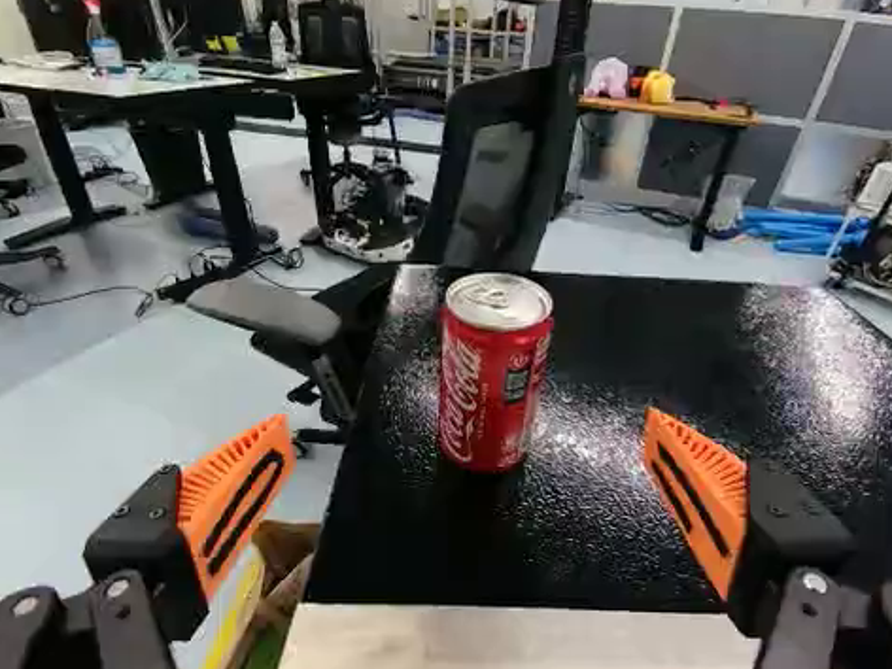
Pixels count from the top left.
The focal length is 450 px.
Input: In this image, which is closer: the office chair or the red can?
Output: The red can
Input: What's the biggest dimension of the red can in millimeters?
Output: ~116 millimeters
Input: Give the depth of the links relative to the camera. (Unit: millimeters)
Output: ~88 millimeters
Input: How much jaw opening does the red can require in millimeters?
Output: ~53 millimeters
